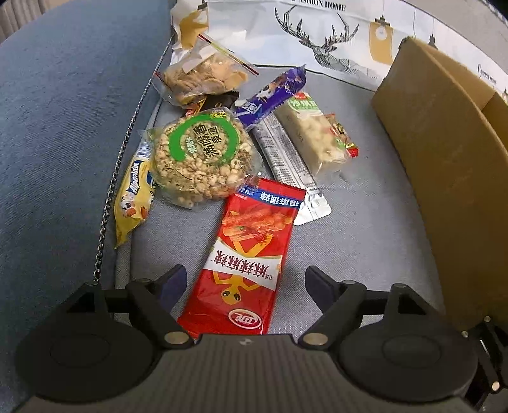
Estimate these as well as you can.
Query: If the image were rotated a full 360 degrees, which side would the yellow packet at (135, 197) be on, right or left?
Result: left
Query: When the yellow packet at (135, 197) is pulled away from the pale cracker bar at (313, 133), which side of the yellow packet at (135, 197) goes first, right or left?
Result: left
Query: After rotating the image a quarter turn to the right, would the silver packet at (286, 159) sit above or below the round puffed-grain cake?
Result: below
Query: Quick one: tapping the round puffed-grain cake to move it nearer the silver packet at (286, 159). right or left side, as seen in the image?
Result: left
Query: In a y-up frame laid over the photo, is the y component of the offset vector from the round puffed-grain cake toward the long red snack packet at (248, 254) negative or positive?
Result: negative
